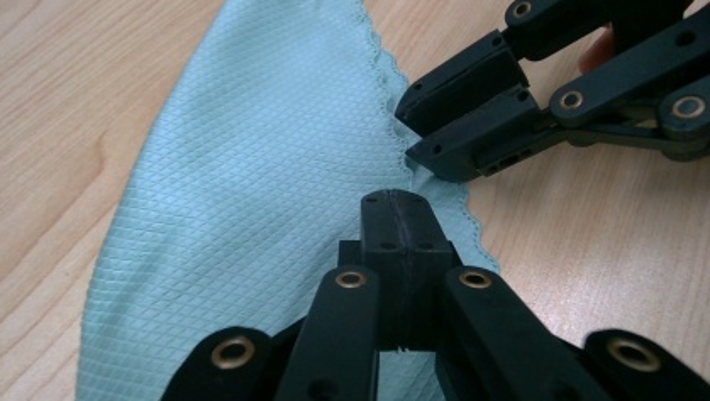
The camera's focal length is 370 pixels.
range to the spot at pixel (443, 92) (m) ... 0.12
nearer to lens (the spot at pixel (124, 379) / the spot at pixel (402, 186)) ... spot at pixel (124, 379)
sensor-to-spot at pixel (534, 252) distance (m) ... 0.12
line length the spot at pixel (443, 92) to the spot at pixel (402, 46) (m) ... 0.06
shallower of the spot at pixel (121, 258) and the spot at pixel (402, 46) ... spot at pixel (121, 258)
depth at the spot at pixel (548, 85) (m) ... 0.15
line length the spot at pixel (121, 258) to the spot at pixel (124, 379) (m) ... 0.04
